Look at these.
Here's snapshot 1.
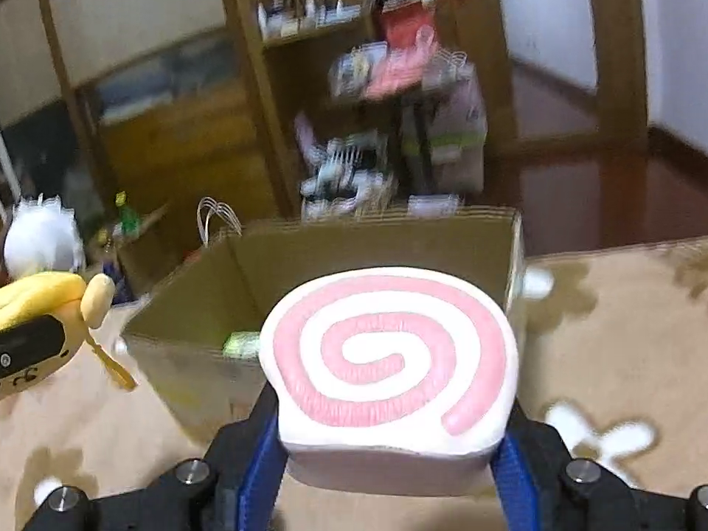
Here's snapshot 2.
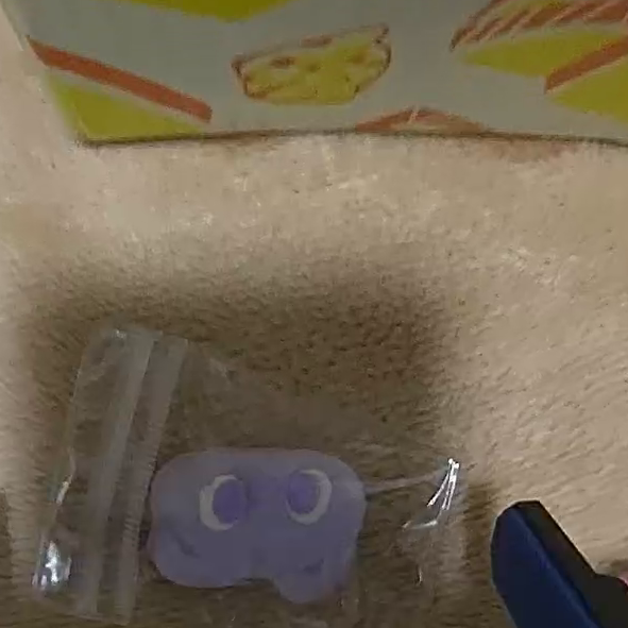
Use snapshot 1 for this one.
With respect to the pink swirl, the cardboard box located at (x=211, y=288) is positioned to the left in the frame.
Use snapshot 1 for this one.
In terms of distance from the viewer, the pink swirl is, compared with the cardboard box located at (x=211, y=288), closer.
